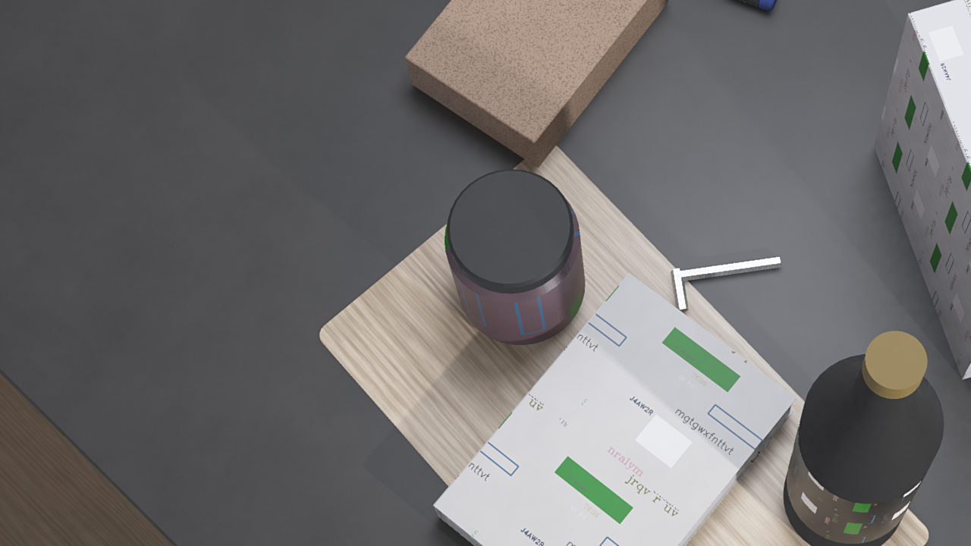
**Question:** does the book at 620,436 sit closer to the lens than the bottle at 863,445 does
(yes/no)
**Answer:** No

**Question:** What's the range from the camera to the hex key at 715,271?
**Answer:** That's 1.31m.

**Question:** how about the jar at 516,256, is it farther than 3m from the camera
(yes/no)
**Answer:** No

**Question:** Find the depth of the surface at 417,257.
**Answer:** About 1.34m from the camera.

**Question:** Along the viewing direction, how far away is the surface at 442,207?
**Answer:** It's roughly 1.35m from the lens.

